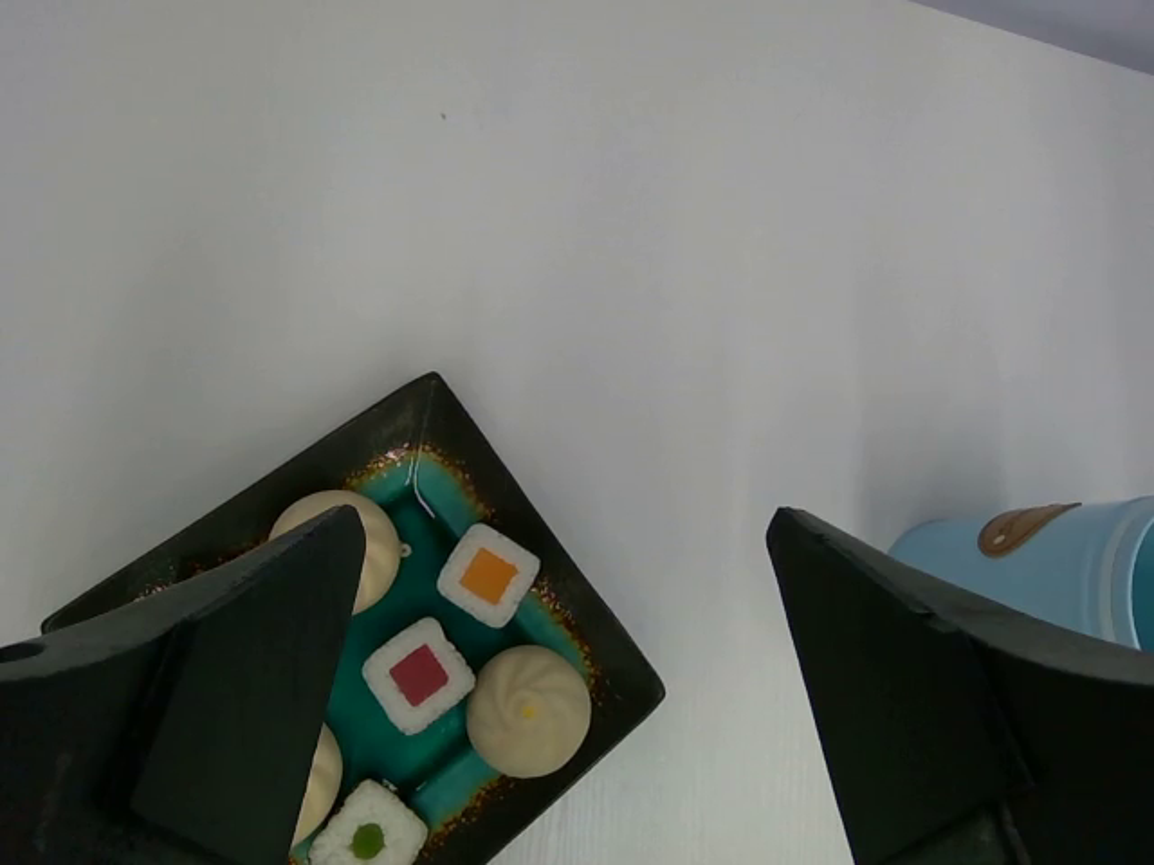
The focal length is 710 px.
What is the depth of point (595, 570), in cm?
38.4
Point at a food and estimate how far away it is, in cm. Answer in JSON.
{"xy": [531, 707], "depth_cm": 31.7}
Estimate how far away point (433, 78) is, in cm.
41.8
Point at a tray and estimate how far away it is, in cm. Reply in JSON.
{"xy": [415, 455], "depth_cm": 35.6}
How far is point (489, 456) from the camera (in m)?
0.36
